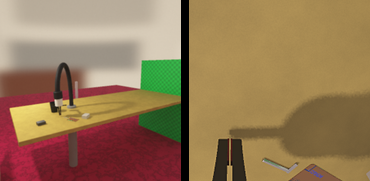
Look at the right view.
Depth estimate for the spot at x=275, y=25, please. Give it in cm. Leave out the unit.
13.0
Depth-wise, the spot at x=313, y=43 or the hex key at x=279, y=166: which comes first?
spot at x=313, y=43
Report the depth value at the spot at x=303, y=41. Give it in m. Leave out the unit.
0.140
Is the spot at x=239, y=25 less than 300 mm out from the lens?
Yep
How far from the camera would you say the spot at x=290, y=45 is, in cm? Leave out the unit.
13.9
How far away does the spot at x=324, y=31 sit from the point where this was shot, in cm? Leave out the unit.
14.0
